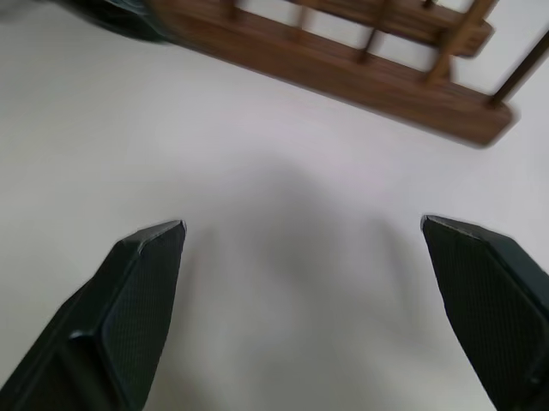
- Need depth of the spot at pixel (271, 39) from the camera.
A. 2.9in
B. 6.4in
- B
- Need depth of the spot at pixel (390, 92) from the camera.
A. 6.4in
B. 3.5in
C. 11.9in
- A
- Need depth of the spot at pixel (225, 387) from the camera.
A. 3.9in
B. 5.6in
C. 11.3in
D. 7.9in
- A
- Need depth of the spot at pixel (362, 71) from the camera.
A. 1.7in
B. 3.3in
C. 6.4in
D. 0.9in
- C
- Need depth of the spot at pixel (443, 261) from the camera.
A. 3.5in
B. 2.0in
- A
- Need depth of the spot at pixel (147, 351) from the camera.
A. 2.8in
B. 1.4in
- A
